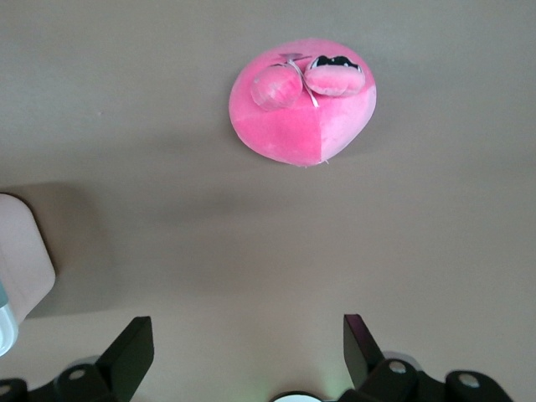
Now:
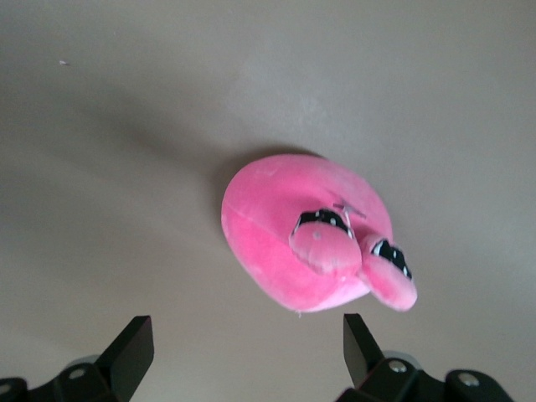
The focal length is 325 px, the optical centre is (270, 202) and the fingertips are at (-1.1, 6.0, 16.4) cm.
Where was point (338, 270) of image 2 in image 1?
[281, 91]
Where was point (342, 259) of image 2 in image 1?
[277, 80]
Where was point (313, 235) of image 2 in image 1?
[255, 81]
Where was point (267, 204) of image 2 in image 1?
[244, 98]
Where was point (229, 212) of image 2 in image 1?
[235, 126]
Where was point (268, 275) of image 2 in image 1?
[277, 143]
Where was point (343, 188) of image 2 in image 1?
[288, 50]
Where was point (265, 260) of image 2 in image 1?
[267, 134]
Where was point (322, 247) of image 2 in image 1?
[262, 84]
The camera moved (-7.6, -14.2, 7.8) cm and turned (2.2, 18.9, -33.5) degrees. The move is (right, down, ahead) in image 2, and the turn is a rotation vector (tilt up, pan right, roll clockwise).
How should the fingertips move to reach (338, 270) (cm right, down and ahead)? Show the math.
Same point in image 1: (281, 91)
Lens distortion: small
Without the rotation = (281, 91) rotated by (-2.2, -18.9, 33.5) degrees = (235, 97)
Shift in y = 97 − 270 = -173 px
Pixels from centre = 97 − 202 = -105 px
Depth = (focal length × move down − pixels from centre × move ahead) ÷ shift = (325 × (-14.2) − (-105) × 7.8) ÷ (-173) = (-4615 − (-819)) ÷ (-173) = -3796 ÷ (-173) = 21.9 cm
Right of the camera = (x − centre x) × depth ÷ focal length = (338 − 270) × 21.9 ÷ 325 = 4.6 cm
Down from the camera = (y − centre y) × depth ÷ focal length = (270 − 202) × 21.9 ÷ 325 = 4.6 cm
Offset = (right, down, depth) − fingertips = (4.6, 4.6, 21.9) − (-1.1, 6.0, 16.4) = (5.7, -1.4, 5.5) cm
Is that point where the fingertips would close? no
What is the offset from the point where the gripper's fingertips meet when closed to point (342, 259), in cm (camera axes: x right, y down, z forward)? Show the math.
Same point in image 1: (277, 80)
Lens distortion: small
Without the rotation = (277, 80) rotated by (-2.2, -18.9, 33.5) degrees = (238, 86)
Shift in y = 86 − 259 = -173 px
Pixels from centre = 86 − 202 = -116 px
Depth = (focal length × move down − pixels from centre × move ahead) ÷ shift = (325 × (-14.2) − (-116) × 7.8) ÷ (-173) = (-4615 − (-904.8)) ÷ (-173) = -3710.2 ÷ (-173) = 21.4 cm
Right of the camera = (x − centre x) × depth ÷ focal length = (342 − 270) × 21.4 ÷ 325 = 4.7 cm
Down from the camera = (y − centre y) × depth ÷ focal length = (259 − 202) × 21.4 ÷ 325 = 3.8 cm
Offset = (right, down, depth) − fingertips = (4.7, 3.8, 21.4) − (-1.1, 6.0, 16.4) = (5.8, -2.2, 5.0) cm
Is that point where the fingertips would close? no
